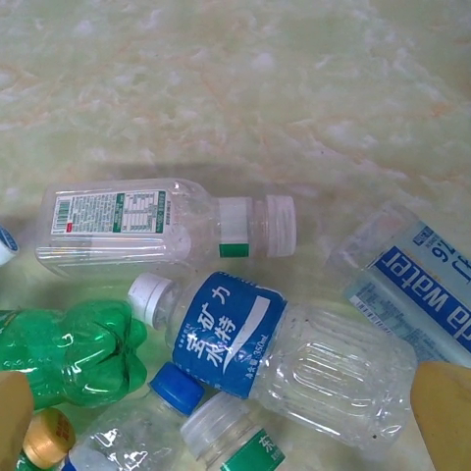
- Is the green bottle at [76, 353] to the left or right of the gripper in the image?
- Left
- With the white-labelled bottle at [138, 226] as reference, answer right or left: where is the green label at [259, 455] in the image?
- Right
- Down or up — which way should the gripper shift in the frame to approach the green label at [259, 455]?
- Down
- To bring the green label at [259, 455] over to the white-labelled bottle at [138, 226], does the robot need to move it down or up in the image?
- Up
